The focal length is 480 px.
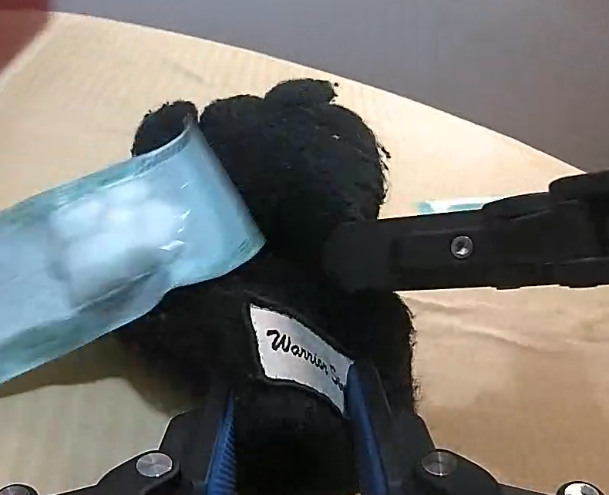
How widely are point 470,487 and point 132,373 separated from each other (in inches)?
4.59

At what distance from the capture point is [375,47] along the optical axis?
64.2 centimetres

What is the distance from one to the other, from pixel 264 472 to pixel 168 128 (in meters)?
0.118

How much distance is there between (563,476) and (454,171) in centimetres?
21.2

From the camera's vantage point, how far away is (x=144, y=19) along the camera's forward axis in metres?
0.591

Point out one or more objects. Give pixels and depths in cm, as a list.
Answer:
- black knit glove (306,218): 13.1 cm

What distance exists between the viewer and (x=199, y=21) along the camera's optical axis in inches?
23.70

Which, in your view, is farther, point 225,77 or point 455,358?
point 225,77

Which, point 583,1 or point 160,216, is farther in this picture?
point 583,1

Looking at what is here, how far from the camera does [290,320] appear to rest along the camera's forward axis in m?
0.112

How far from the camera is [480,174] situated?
329mm

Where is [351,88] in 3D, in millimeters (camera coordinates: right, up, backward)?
(37, 122, -350)

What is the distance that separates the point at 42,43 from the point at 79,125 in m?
0.106

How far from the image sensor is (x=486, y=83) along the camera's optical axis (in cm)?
68.5

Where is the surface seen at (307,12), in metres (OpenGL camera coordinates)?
(0.006, 0.324, -0.600)

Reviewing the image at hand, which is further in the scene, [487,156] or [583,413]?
[487,156]

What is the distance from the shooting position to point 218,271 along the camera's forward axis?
123mm

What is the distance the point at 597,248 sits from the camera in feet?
0.201
